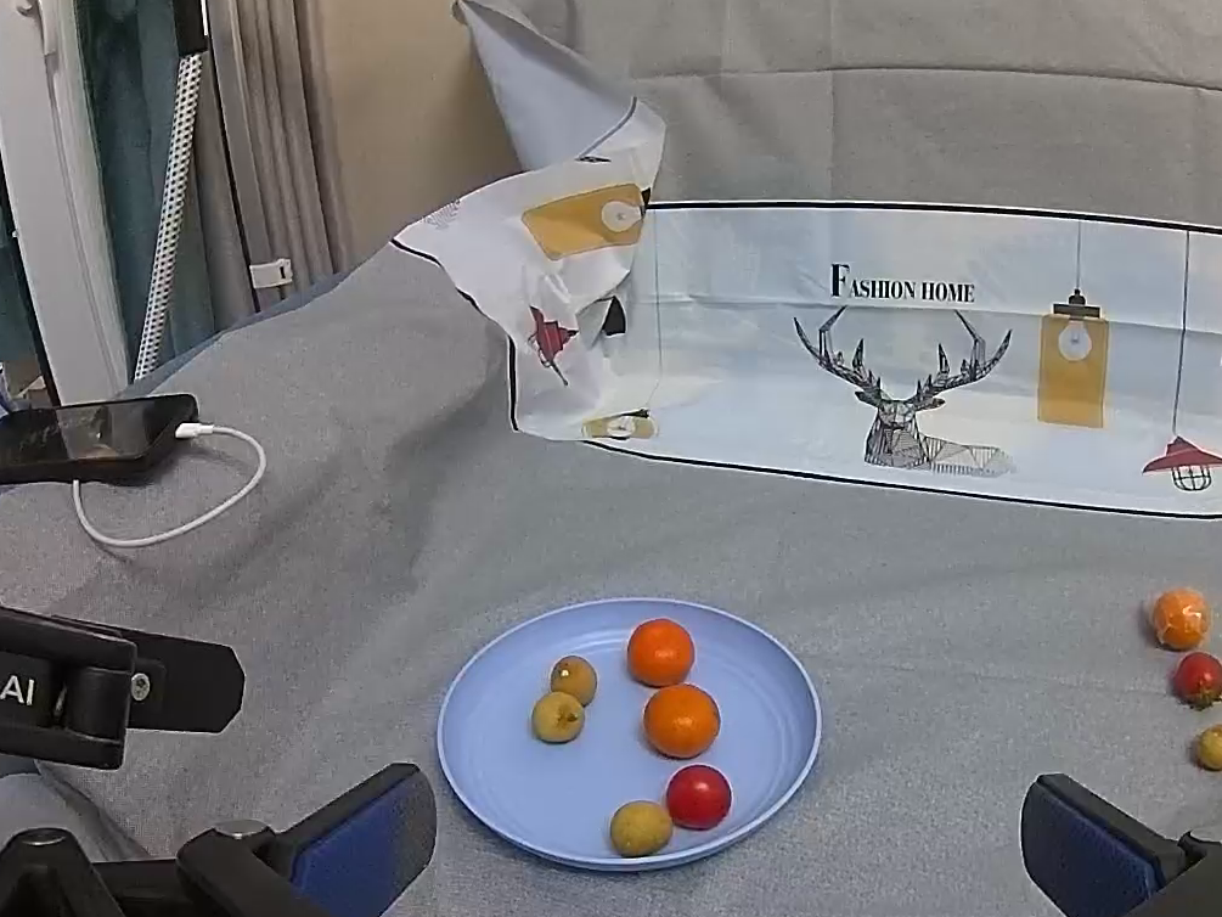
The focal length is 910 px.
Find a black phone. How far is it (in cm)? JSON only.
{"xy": [83, 440], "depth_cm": 41.3}
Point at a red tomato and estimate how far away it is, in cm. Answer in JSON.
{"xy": [698, 795], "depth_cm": 41.5}
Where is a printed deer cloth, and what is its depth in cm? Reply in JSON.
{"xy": [1103, 367], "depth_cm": 73.8}
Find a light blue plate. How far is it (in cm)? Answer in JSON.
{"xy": [494, 769], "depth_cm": 45.2}
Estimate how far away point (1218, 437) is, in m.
0.71
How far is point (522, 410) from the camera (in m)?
0.74
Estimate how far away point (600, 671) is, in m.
0.52
